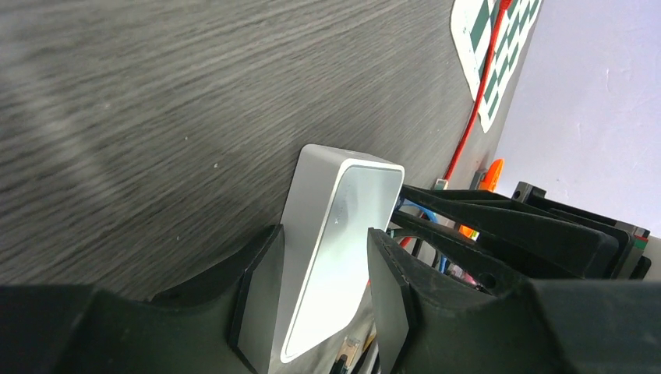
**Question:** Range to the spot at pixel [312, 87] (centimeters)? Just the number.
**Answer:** 13.9

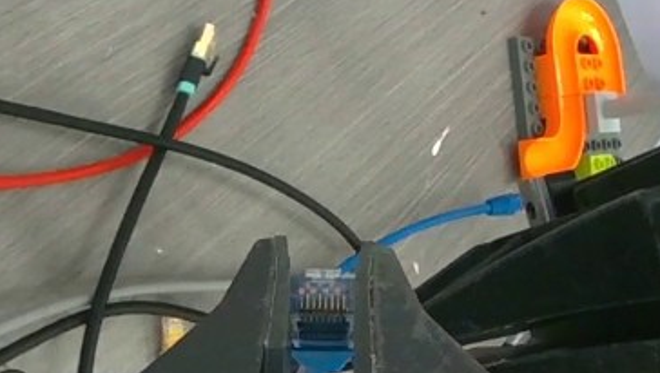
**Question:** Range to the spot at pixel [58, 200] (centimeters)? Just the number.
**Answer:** 37.1

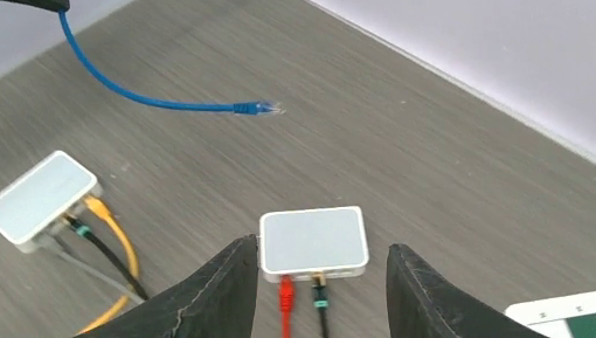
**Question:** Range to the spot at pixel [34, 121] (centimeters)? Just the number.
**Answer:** 64.1

